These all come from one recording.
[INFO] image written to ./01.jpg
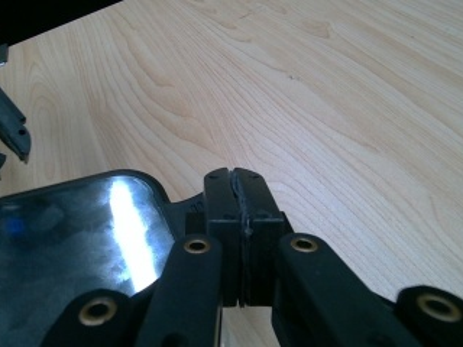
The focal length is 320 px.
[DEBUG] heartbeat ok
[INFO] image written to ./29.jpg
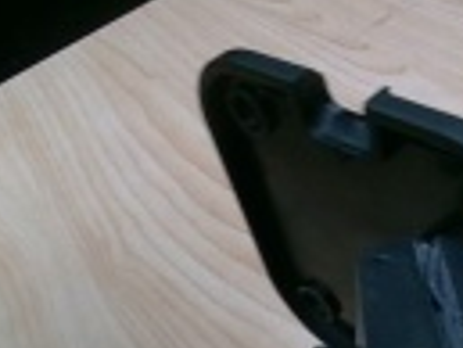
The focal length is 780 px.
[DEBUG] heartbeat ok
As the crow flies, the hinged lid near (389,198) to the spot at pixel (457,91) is 26 cm.
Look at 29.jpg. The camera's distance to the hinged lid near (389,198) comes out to 12 cm.
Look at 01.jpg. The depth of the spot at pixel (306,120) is 26 cm.
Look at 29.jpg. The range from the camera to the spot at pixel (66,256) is 38 cm.
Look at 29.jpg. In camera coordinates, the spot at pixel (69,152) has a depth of 44 cm.
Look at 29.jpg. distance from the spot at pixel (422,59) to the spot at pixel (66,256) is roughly 20 cm
